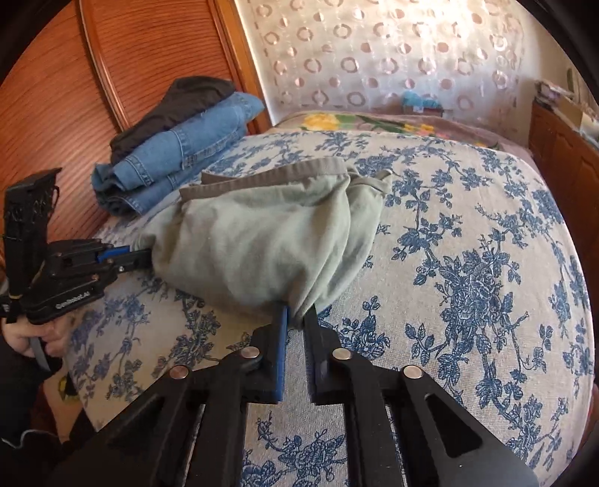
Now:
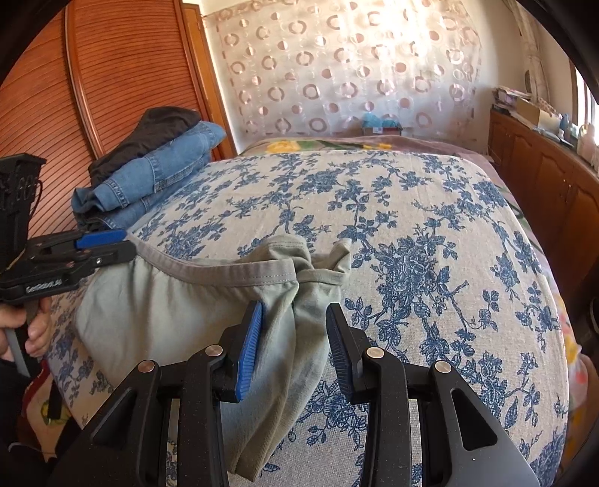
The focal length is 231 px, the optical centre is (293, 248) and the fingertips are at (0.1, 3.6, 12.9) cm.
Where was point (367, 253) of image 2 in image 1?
[432, 267]
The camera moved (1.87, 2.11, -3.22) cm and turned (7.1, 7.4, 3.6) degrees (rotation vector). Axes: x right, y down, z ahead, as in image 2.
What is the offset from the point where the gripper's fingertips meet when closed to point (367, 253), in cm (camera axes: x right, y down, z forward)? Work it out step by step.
In image 1: (432, 267)
Lens distortion: noticeable, but triangulation still works here
Corrected for the turn = (432, 267) rotated by (-7.1, -7.4, -3.6) degrees = (398, 287)
Shift in y = 287 - 253 = 34 px
Pixels from centre = 287 - 248 = 39 px
Depth = (focal length * move down - pixels from centre * move ahead) / shift = (231 * 2.11 - 39 * (-3.22)) / 34 = (487.41 - (-125.58)) / 34 = 612.99 / 34 = 18.0 cm
Right of the camera: about 6.0 cm
Down from the camera: about 0.4 cm
Offset = (right, down, depth) - fingertips = (6.0, 0.4, 18.0) - (0.1, 3.6, 12.9) = (5.9, -3.2, 5.1) cm
Between the fingers? no
